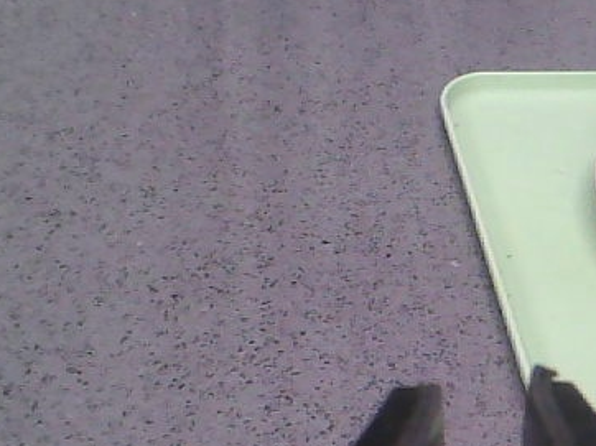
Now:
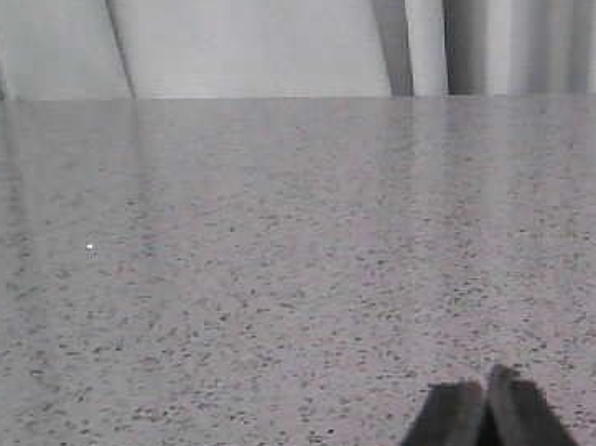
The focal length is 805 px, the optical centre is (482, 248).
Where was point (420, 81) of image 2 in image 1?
out of view
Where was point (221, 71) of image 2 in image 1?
out of view
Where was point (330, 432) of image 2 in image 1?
out of view
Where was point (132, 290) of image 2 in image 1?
out of view
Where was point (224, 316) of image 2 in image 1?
[3, 389]
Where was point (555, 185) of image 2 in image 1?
[364, 162]
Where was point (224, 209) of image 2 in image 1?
out of view
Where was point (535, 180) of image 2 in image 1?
[345, 151]
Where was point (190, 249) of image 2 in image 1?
out of view
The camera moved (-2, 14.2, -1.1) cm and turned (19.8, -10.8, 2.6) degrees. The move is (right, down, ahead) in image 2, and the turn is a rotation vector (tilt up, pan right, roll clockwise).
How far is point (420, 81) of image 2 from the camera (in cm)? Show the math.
Same point in image 1: out of view, so can't triangulate
Depth ≈ 63.2 cm
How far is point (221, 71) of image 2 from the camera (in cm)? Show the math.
Same point in image 1: out of view, so can't triangulate
Depth ≈ 61.6 cm
